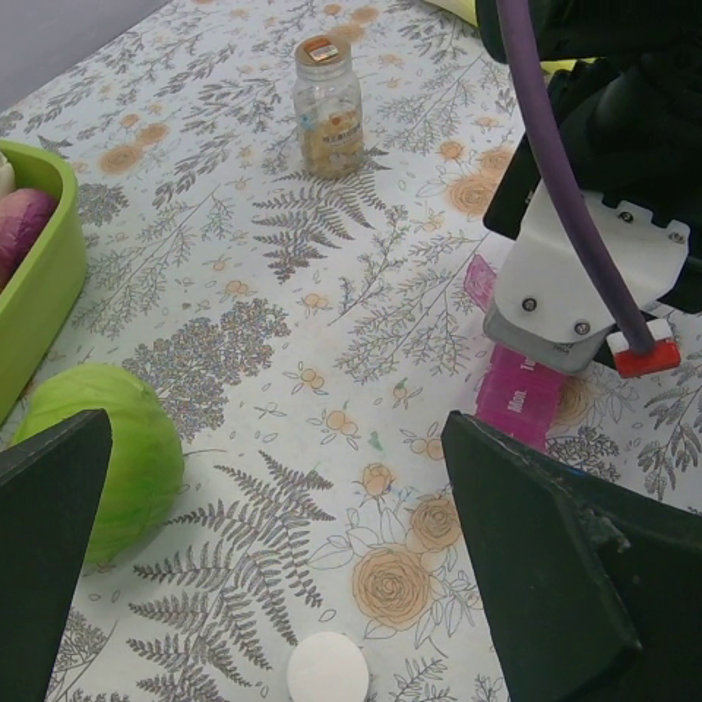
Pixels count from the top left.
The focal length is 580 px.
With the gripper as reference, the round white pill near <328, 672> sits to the right.
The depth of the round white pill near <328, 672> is 27.1 centimeters.
